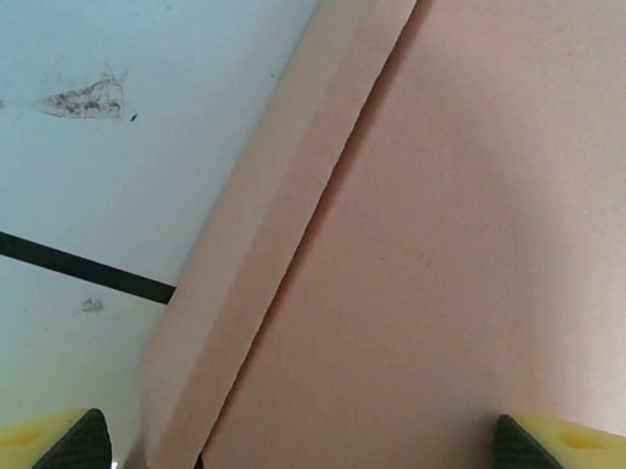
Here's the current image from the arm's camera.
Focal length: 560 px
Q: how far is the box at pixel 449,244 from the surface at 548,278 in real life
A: 0.020 metres
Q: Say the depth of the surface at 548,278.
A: 0.091 metres
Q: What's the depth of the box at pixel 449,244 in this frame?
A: 0.084 metres
